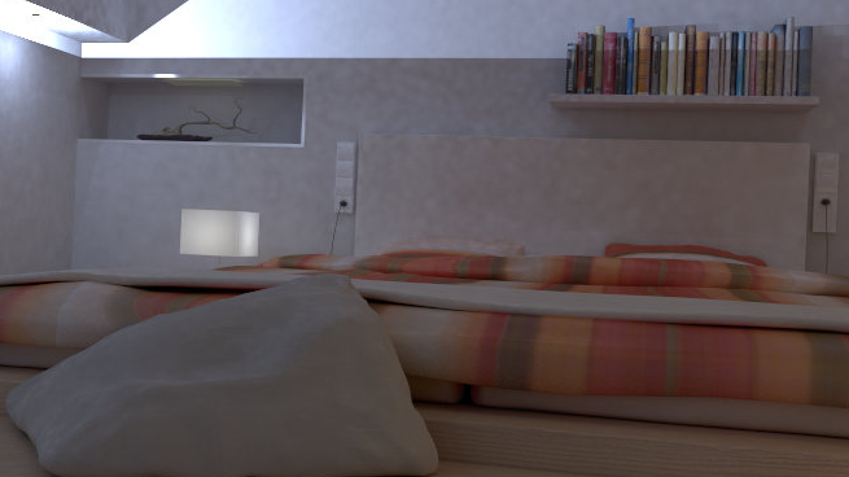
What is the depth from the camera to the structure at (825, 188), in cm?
417.1
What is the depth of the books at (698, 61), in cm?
420.0
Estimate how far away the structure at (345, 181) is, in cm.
467.5
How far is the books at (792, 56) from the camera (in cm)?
411.9
